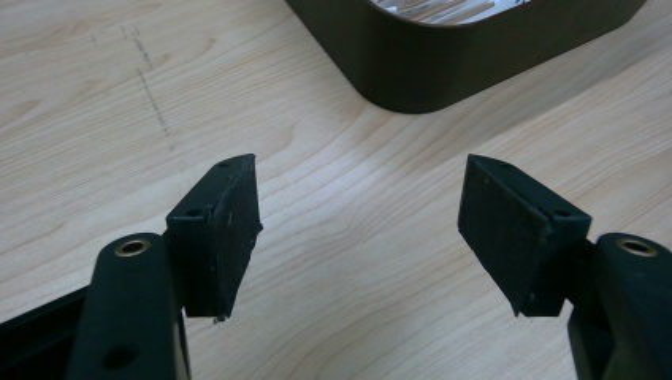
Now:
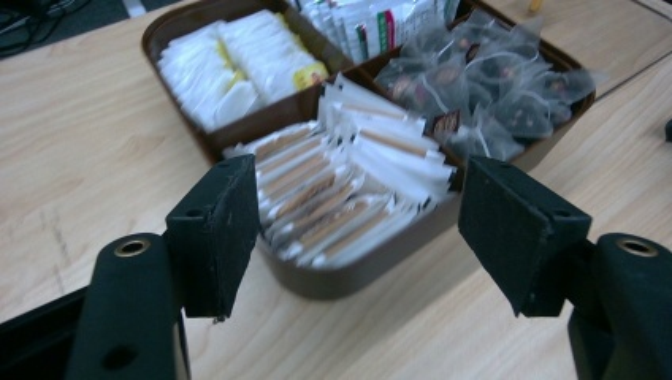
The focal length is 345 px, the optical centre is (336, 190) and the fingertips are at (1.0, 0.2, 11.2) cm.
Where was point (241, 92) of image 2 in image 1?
out of view
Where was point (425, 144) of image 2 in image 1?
out of view
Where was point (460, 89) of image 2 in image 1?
out of view
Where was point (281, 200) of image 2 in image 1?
out of view
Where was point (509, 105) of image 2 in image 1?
out of view
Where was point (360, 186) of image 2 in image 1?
out of view
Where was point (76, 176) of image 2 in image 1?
[154, 1]
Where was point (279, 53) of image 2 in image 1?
out of view
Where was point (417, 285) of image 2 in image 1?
[501, 110]
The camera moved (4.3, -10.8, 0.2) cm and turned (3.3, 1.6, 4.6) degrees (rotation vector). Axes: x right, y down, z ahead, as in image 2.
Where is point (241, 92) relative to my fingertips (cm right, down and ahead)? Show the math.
Match in image 1: out of view, so can't triangulate
Depth by eye ≈ 26.5 cm
Right of the camera = (x - centre x) * depth / focal length = (241 - 336) * 26.5 / 345 = -7.3 cm
Down from the camera = (y - centre y) * depth / focal length = (92 - 190) * 26.5 / 345 = -7.5 cm
From the fingertips = (right, down, depth) - fingertips = (-7.3, -7.5, 26.5) - (1.0, 0.2, 11.2) = (-8.3, -7.7, 15.3) cm
Between the fingers? no
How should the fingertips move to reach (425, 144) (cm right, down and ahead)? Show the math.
Match in image 1: out of view, so can't triangulate
Depth by eye ≈ 21.3 cm
Right of the camera = (x - centre x) * depth / focal length = (425 - 336) * 21.3 / 345 = 5.5 cm
Down from the camera = (y - centre y) * depth / focal length = (144 - 190) * 21.3 / 345 = -2.8 cm
From the fingertips = (right, down, depth) - fingertips = (5.5, -2.8, 21.3) - (1.0, 0.2, 11.2) = (4.5, -3.0, 10.1) cm
Between the fingers? no
